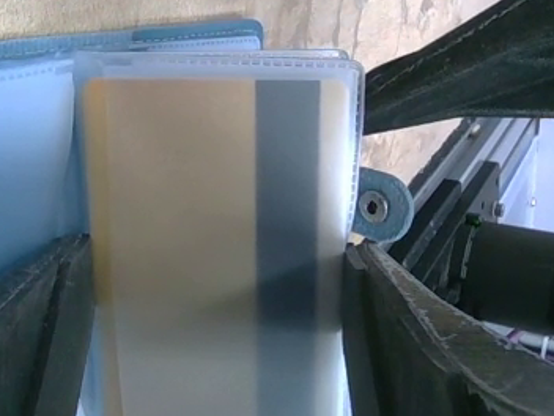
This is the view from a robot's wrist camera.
- the spot at column 194, row 60 depth from viewpoint: 128 mm
- camera range to the spot at column 139, row 68: 128 mm
- the spot at column 206, row 95 distance from lens: 128 mm
- the spot at column 447, row 286 vs the spot at column 458, row 112 closest: the spot at column 458, row 112
- the spot at column 217, row 260 depth value: 140 mm
- camera range to the spot at column 74, row 215: 138 mm
